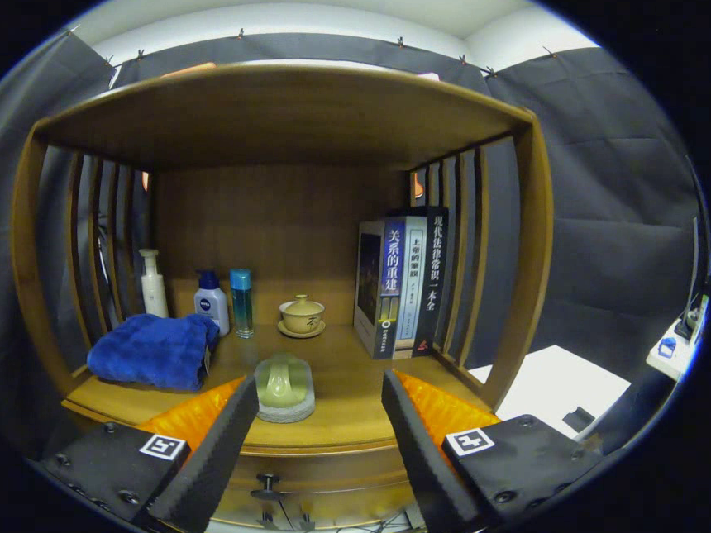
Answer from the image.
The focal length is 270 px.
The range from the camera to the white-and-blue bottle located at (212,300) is 40 centimetres.
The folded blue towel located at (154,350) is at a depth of 24 centimetres.
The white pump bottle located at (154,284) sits 36 centimetres from the camera.
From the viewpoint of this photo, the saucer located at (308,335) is 44 centimetres away.
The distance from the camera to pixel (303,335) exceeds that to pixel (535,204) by 23 centimetres.
